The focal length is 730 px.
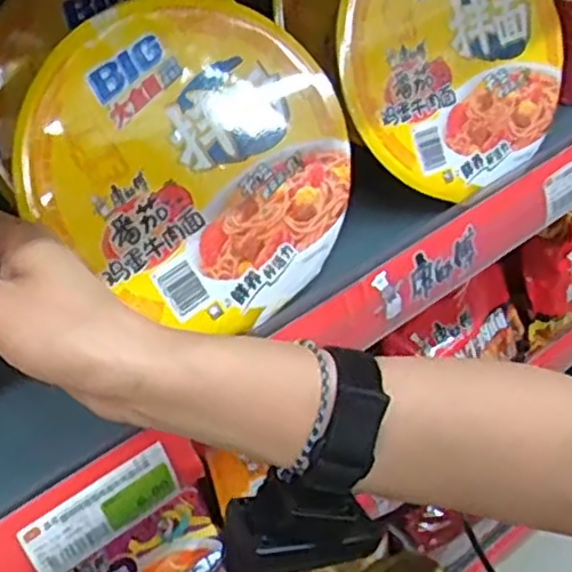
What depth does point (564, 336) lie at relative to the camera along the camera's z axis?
746 mm

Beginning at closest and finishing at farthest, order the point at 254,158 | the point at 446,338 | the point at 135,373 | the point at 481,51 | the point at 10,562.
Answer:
the point at 135,373 < the point at 10,562 < the point at 254,158 < the point at 481,51 < the point at 446,338

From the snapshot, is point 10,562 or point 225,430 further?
point 10,562

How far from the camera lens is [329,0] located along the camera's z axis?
1.546 ft

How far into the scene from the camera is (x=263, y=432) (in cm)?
31.8

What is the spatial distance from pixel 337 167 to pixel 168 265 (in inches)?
4.52

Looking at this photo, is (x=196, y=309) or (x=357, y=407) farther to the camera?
(x=196, y=309)

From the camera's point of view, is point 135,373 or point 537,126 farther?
point 537,126

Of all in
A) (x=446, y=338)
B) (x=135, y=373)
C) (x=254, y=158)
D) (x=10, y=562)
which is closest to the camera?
(x=135, y=373)

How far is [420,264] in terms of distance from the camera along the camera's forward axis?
469mm

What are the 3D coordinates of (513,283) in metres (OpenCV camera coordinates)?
(0.218, -0.003, 0.701)

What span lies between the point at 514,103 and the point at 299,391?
0.934 ft

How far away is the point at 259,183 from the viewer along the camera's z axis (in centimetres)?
41.5

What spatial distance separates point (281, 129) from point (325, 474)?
19.3cm

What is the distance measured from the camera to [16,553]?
1.204ft

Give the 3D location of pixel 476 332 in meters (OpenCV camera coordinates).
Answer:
(0.174, 0.042, 0.670)

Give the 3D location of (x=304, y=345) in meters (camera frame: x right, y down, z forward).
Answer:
(0.008, 0.027, 0.335)

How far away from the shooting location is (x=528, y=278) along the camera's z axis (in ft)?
2.288

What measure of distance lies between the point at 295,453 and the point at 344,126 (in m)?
0.197

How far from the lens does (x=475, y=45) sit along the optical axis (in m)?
0.469

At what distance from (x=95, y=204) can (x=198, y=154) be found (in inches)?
2.48

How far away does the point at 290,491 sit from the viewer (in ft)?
1.092

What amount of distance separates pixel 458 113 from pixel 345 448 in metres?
0.248
